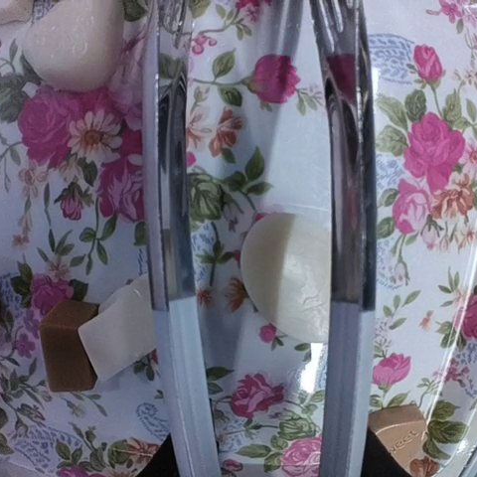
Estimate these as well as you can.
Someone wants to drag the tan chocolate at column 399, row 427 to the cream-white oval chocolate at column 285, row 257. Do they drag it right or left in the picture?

left

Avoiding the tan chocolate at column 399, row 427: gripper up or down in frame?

up

